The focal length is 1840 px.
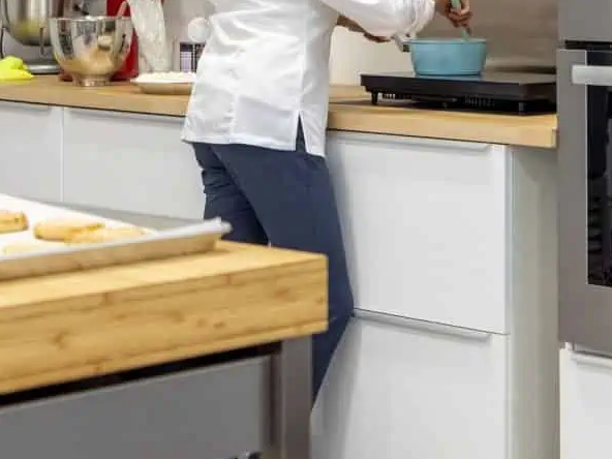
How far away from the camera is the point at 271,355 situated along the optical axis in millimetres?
1989

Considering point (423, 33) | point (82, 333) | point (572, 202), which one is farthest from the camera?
point (423, 33)

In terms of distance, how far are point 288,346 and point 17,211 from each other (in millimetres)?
409

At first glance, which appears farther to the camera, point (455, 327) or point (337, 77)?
point (337, 77)

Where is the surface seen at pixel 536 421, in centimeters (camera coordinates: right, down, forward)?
(45, 37, 359)

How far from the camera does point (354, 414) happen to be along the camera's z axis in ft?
12.6

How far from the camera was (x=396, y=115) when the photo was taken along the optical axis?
365 cm

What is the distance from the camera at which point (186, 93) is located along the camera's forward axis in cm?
433

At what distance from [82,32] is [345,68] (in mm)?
651

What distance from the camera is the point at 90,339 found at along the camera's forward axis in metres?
1.79

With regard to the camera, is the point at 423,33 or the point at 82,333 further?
the point at 423,33

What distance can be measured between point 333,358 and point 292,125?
1.71 ft

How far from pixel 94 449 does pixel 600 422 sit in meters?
1.72

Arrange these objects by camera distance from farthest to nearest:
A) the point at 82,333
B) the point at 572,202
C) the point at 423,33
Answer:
the point at 423,33 → the point at 572,202 → the point at 82,333

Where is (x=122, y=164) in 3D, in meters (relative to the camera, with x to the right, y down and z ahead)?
(-0.42, -0.15, 4.36)

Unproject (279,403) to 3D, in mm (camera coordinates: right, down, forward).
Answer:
(-26, 184, 1988)

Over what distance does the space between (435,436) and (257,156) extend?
0.66m

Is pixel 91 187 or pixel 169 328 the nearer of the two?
pixel 169 328

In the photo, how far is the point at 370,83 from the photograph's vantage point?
3.90 meters

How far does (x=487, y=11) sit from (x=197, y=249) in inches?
90.5

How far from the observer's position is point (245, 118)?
3.69 metres

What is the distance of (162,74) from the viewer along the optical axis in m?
4.51

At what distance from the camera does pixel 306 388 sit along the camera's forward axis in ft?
6.56
